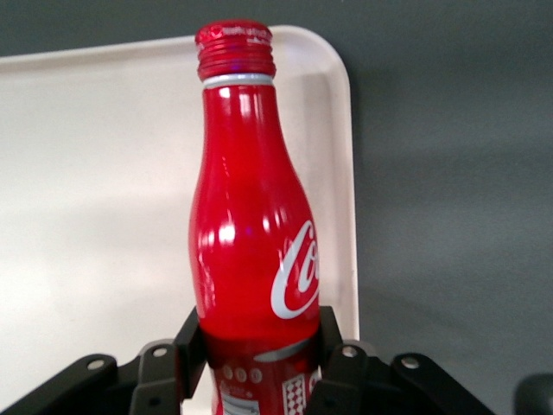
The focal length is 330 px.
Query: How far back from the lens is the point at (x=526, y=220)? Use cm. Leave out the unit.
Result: 18.6
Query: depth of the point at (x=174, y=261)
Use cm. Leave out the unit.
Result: 20.8
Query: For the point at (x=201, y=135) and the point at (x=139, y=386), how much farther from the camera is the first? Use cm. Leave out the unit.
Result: 11.1
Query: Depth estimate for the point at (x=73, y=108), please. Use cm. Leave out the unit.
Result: 20.2
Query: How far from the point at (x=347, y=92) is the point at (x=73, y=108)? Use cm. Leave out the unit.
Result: 16.5
